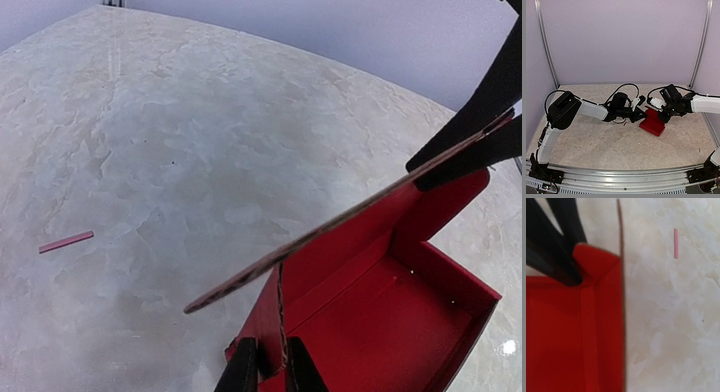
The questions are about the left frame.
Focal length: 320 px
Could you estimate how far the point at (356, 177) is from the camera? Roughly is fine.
0.25 metres, roughly.
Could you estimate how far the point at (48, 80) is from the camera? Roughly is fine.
0.26 metres, roughly.
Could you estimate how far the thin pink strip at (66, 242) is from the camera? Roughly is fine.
0.16 metres, roughly.
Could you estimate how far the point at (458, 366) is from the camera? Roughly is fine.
0.13 metres, roughly.
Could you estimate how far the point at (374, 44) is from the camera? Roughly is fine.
0.44 metres, roughly.
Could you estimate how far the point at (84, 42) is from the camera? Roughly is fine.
0.33 metres, roughly.
